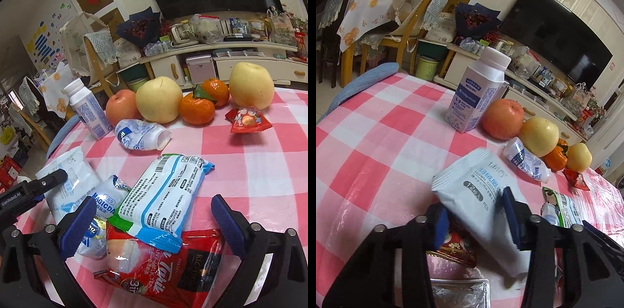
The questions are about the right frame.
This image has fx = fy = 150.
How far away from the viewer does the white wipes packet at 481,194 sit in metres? around 0.106 metres
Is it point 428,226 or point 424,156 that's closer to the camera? point 428,226
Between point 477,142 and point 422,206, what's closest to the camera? point 422,206
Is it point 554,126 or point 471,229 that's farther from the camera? point 554,126
